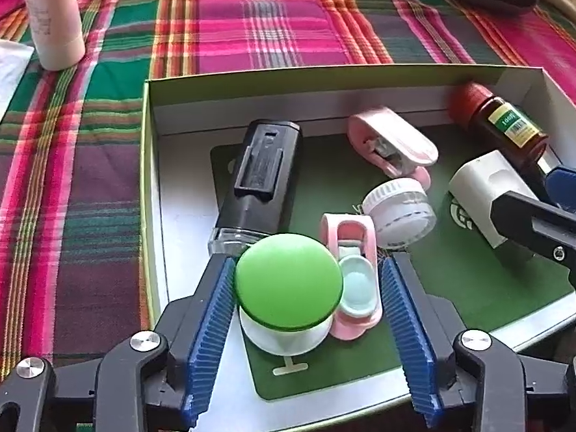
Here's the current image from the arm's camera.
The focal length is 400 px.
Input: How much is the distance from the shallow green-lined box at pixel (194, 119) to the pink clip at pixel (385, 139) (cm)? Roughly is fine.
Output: Roughly 9 cm
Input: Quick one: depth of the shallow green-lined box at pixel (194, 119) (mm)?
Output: Roughly 187 mm
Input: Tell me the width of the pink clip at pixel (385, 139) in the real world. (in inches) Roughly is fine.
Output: Roughly 1 in
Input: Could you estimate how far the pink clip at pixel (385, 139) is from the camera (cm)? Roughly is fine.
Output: Roughly 18 cm
